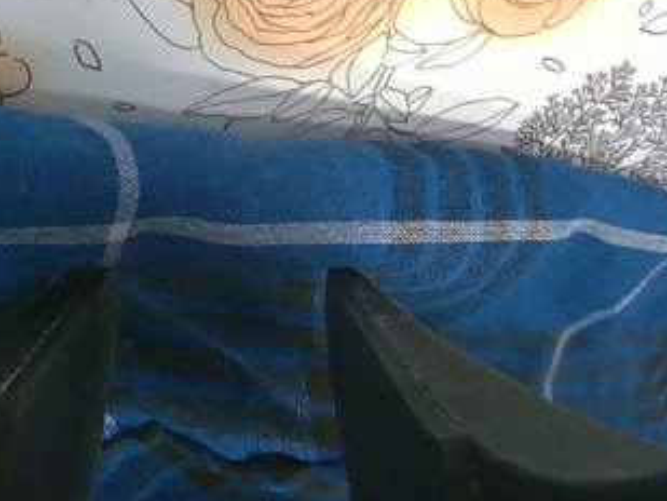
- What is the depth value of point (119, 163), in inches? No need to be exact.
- 5 inches
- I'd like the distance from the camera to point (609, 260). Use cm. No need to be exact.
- 18 centimeters
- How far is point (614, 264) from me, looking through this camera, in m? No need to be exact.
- 0.18 meters
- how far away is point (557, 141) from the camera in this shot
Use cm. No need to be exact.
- 17 centimeters
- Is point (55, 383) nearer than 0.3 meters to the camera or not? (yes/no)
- yes
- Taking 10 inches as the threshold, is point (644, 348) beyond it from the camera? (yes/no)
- no
